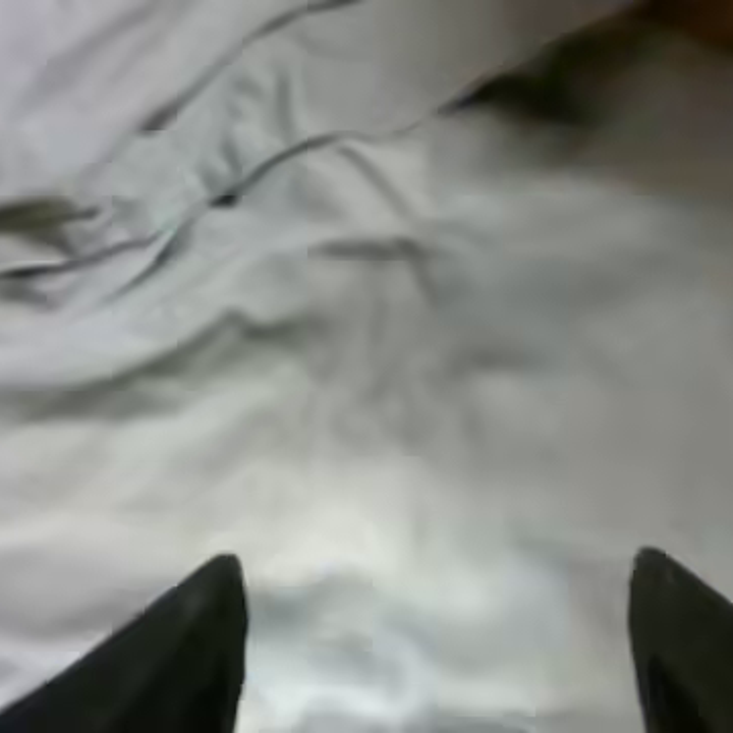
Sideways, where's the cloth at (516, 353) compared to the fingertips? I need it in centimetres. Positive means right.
2.5
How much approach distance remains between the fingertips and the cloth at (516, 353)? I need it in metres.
0.116
